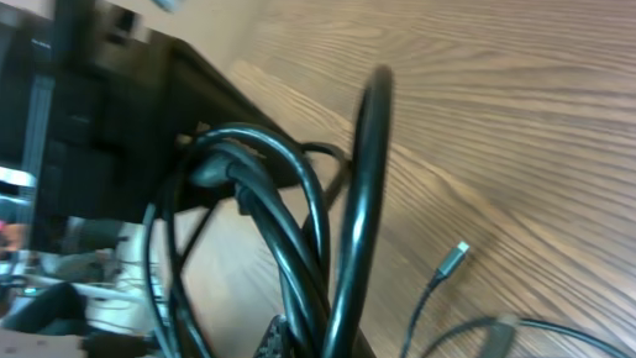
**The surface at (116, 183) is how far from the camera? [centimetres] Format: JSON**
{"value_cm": 14.6}

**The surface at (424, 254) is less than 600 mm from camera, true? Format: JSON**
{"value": true}

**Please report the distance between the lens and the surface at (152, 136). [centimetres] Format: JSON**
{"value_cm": 14.4}

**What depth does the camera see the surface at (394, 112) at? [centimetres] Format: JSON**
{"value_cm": 43.9}

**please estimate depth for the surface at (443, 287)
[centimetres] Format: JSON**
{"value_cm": 31.2}

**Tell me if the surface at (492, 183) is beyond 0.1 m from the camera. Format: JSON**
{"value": true}

